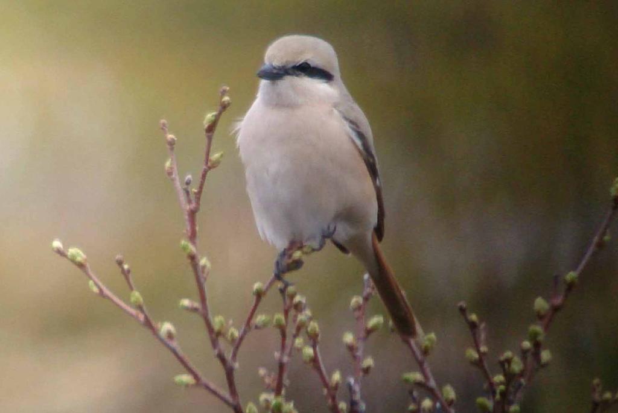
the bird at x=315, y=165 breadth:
6.5 centimetres
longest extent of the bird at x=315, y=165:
15.7 centimetres
